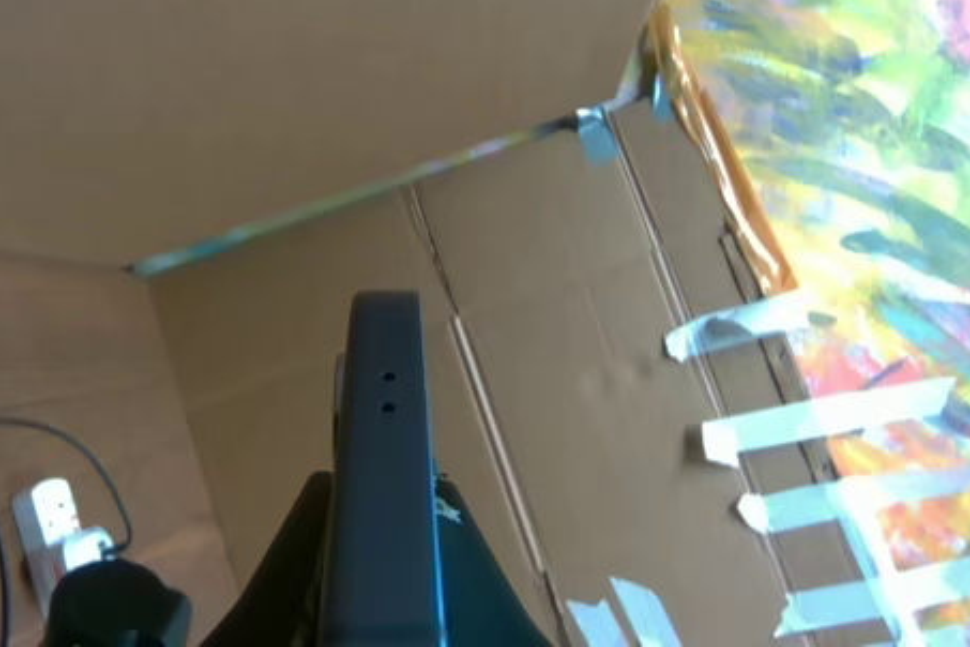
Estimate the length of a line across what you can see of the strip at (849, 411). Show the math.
Real size ≈ 34.2 cm
Endpoints: (706, 448), (953, 386)
Size in pixels = √((953 − 706)² + (448 − 386)²) = 255 px
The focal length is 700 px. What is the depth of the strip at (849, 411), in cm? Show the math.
Depth = focal length × real size ÷ size in pixels = 700 × 34.2 ÷ 255 = 93.9 cm
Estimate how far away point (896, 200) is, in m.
0.970
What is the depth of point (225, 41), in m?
0.510
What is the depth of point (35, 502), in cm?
66.2
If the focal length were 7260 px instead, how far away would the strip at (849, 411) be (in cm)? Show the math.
Depth = focal length × real size ÷ size in pixels = 7260 × 34.2 ÷ 255 = 973.7 cm
